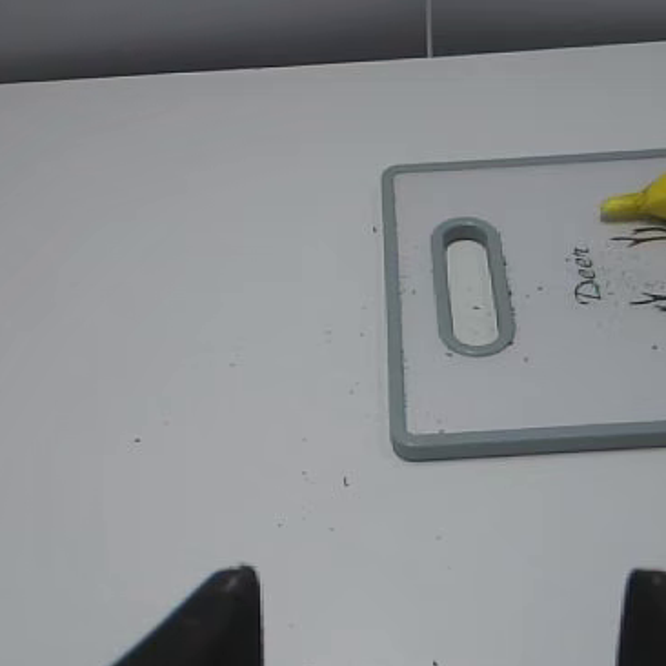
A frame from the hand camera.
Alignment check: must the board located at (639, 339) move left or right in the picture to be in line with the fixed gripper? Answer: left
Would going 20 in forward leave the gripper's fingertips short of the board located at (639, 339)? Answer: no
